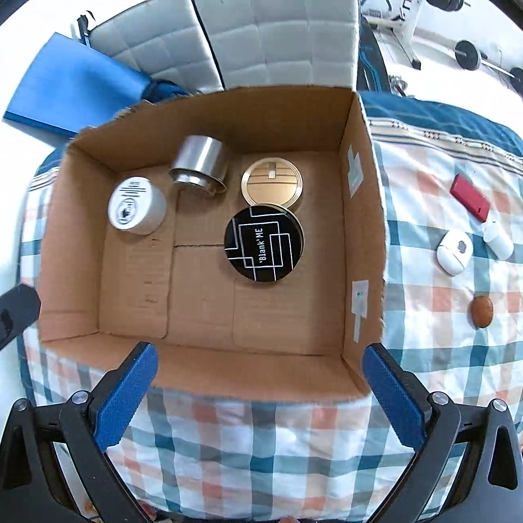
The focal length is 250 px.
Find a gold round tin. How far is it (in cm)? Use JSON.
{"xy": [272, 185], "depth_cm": 24.3}
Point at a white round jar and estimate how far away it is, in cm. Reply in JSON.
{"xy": [135, 205], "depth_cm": 25.7}
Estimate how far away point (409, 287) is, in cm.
24.3
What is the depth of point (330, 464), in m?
0.23
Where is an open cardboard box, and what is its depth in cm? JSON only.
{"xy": [365, 257], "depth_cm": 18.8}
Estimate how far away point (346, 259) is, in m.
0.25
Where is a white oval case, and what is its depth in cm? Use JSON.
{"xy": [454, 253], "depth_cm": 22.1}
